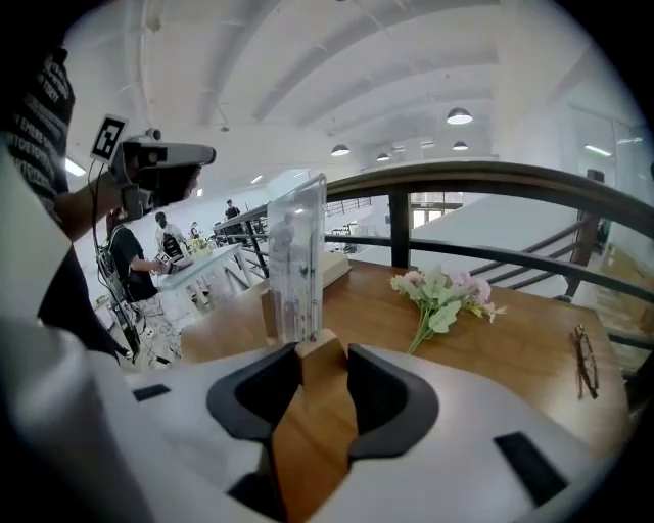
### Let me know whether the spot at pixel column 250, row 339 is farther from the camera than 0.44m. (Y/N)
N

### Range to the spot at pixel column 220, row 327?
35.1cm

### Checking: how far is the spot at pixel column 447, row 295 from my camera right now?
22.8cm

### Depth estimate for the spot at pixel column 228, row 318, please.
38.5cm

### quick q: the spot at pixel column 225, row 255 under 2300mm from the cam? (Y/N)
Y

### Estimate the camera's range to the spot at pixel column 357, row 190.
48.9cm

